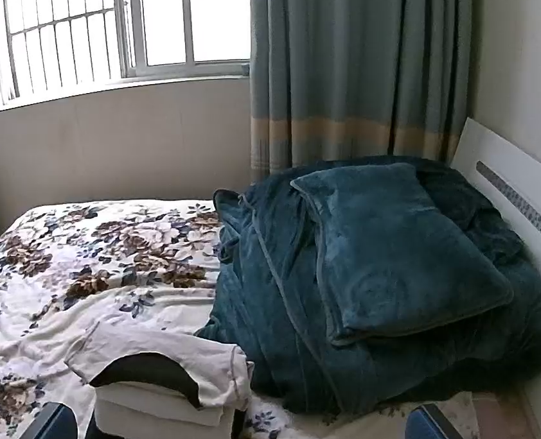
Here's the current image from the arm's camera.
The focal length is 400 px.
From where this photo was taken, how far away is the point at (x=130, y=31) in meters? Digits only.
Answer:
1.61
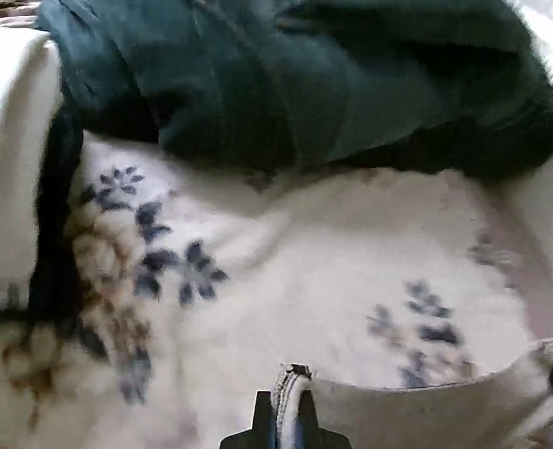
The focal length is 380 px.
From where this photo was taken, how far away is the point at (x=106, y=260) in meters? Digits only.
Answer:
0.27
